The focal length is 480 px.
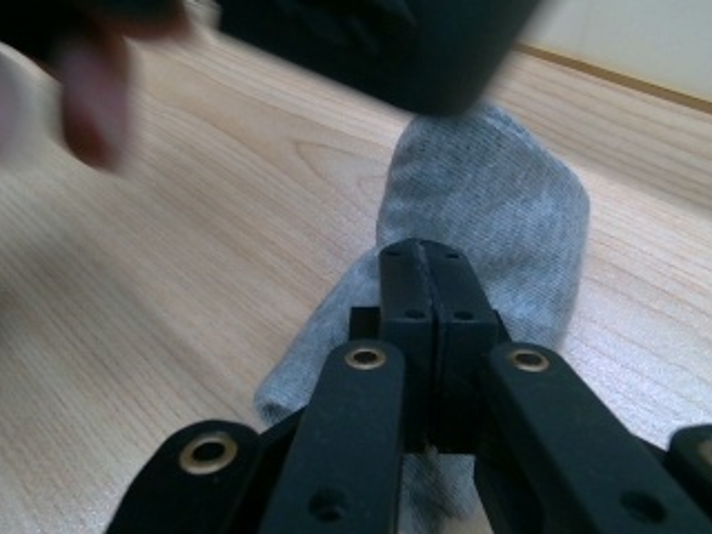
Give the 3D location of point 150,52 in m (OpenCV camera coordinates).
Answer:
(-0.095, -0.099, 0.226)

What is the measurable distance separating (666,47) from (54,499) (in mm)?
208

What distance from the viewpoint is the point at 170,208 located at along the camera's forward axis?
166mm

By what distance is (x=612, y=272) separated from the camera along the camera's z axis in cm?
12.5

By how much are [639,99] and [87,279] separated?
0.622 feet

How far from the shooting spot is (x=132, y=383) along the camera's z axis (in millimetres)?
130

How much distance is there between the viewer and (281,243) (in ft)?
0.490

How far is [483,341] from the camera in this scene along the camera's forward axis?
0.075m

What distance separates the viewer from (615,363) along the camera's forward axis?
0.367 feet

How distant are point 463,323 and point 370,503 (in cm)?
3.4

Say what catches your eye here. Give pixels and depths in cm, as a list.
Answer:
- grey sock (486,223): 9.3 cm

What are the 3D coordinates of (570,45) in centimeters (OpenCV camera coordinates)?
(7.5, -7.7, 16.5)

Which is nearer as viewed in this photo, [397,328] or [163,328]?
[397,328]

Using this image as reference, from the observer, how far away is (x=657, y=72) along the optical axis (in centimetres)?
15.1

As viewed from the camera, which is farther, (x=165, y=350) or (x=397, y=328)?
(x=165, y=350)

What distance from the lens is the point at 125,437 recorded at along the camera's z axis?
122 millimetres

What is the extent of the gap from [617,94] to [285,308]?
13.3cm

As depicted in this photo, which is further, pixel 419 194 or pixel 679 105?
pixel 679 105
